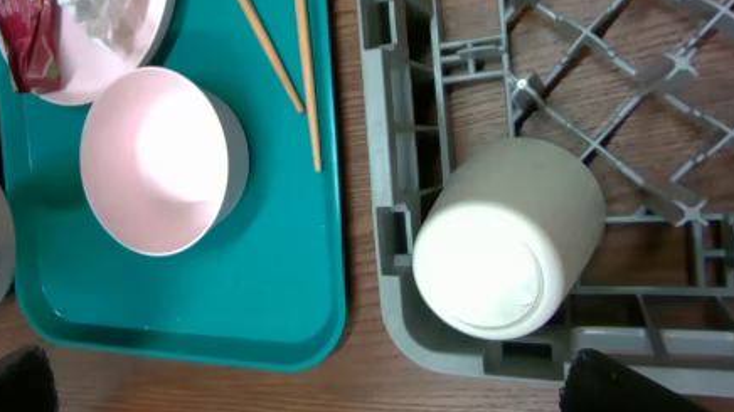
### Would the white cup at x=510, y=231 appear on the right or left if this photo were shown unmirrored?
right

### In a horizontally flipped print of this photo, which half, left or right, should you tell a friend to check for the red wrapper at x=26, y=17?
right

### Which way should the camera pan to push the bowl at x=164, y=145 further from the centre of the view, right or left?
right

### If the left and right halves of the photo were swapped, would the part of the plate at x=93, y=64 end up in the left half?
no

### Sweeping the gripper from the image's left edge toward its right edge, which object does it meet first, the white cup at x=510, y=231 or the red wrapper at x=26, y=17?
the red wrapper

